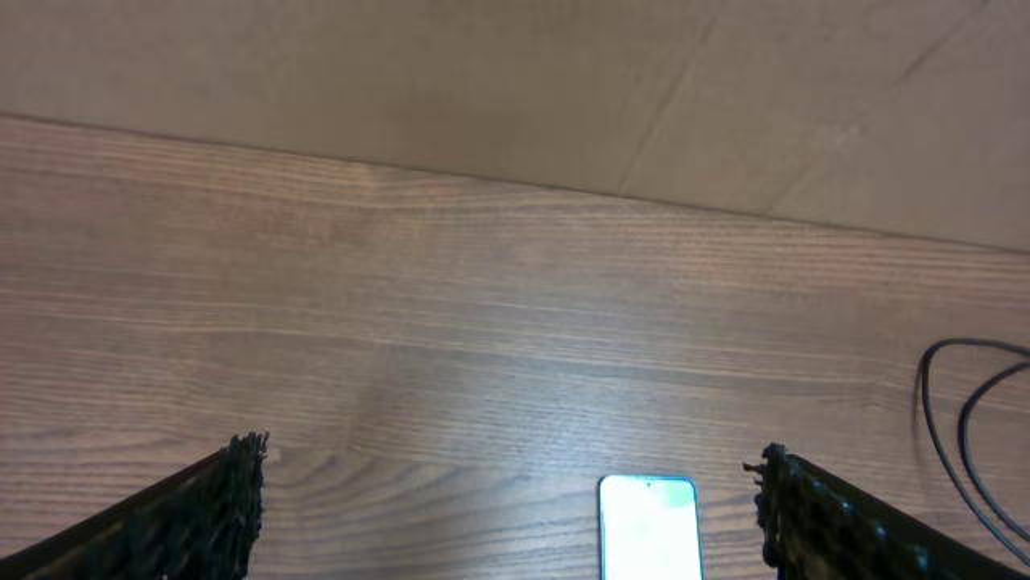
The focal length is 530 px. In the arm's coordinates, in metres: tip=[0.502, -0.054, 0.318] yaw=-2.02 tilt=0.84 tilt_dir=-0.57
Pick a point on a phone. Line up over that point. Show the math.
Phone: at (649, 501)
Where the gripper would land: (456, 492)
Error right in the image ≈ 0.145 m
Error up in the image ≈ -0.006 m
Image right, in the arm's axes = (cos(yaw), sin(yaw)) = (cos(-2.02), sin(-2.02)) = (-0.434, -0.901)
Image up, in the arm's axes = (-sin(yaw), cos(yaw)) = (0.901, -0.434)
Move = error right · image right + error up · image up = 0.145 · (-0.434, -0.901) + (-0.006) · (0.901, -0.434) = (-0.068, -0.128) m
Goal = tip + move = (0.502, -0.054) + (-0.068, -0.128) = (0.434, -0.182) m
Length of the move = √((-0.068)² + (-0.128)²) = 0.145 m
Lined up before moving (within 0.02 m)? 0.145 ≥ 0.02, so no
